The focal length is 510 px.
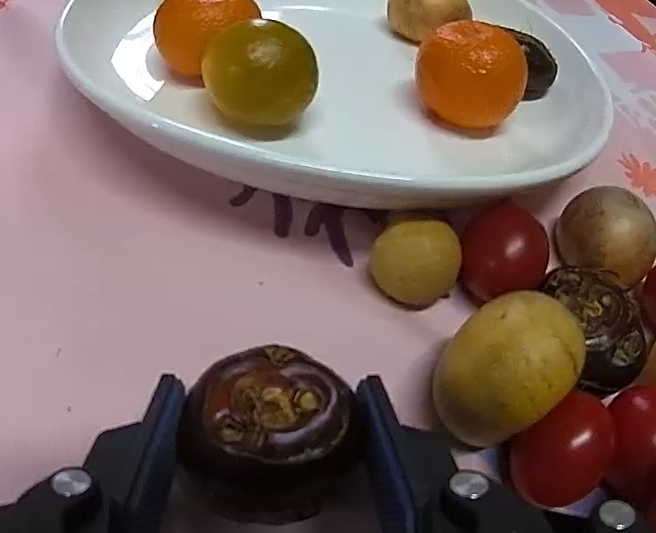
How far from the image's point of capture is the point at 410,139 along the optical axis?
193mm

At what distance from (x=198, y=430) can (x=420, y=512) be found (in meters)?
0.048

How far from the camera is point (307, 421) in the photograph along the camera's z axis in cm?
10.0

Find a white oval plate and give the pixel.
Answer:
[352,163]

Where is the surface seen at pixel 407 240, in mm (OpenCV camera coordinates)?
(22, -7, 143)

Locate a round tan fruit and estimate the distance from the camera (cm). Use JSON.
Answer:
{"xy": [607, 237], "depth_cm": 15.7}

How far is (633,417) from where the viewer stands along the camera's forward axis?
0.370ft

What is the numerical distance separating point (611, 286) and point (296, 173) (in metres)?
0.104

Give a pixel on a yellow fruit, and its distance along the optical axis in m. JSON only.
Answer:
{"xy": [510, 368], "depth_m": 0.106}

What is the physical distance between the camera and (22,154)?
165 mm

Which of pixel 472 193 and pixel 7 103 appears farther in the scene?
pixel 7 103

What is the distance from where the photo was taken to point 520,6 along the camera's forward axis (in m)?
0.261

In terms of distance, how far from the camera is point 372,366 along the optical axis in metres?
0.138

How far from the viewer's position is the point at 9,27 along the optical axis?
223 millimetres

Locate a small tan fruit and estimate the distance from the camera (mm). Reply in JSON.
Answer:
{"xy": [427, 11], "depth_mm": 234}

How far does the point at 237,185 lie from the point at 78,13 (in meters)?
0.115

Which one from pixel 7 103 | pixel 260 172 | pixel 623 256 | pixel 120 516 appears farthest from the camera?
pixel 7 103

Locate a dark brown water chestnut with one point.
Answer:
(271, 428)

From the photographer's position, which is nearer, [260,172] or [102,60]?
[260,172]

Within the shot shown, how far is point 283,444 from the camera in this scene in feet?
0.317

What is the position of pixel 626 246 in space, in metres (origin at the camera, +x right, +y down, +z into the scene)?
(0.104, -0.006, 0.155)
